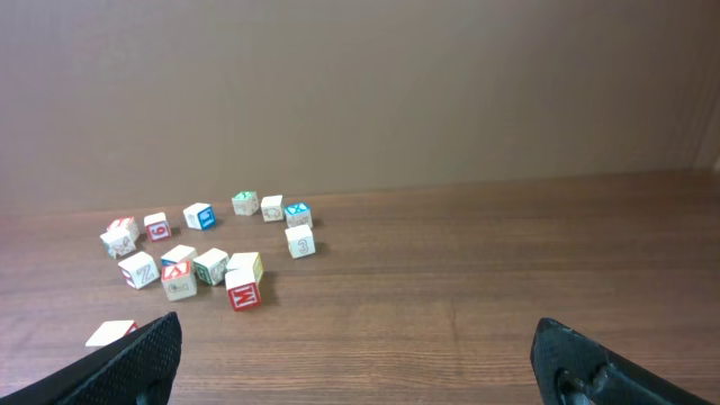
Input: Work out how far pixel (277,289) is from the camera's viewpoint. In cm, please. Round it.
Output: 41 cm
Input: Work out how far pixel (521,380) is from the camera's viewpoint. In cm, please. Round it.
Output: 28 cm
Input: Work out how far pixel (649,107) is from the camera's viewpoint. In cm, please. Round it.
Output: 56 cm
